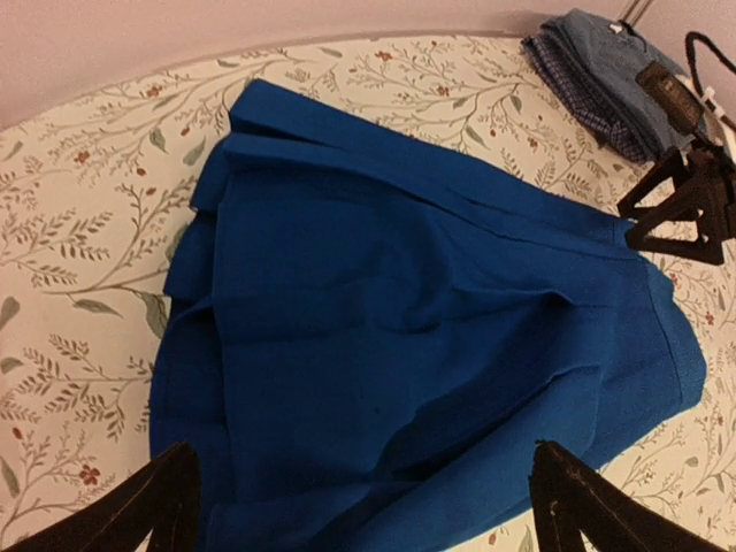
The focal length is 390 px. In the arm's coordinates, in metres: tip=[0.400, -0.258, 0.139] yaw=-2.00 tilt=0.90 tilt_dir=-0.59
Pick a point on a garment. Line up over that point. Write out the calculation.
Garment: at (414, 322)
Spot straight below the gripper: (328, 456)
Offset right in the image: about 0.048 m
Offset up in the image: about 0.075 m
Image right, in the arm's axes = (cos(yaw), sin(yaw)) = (cos(-2.00), sin(-2.00)) = (-0.416, -0.909)
Image up, in the arm's axes = (-sin(yaw), cos(yaw)) = (0.909, -0.416)
Move = offset right * image right + offset up * image up = 0.048 * (-0.416, -0.909) + 0.075 * (0.909, -0.416) = (0.048, -0.075) m
Target = tip + move = (0.400, -0.258) + (0.048, -0.075) = (0.448, -0.333) m
Distance to move = sqrt(0.048^2 + (-0.075)^2) = 0.089 m
Lined up to begin with (within 0.02 m)? 0.089 >= 0.02, so no
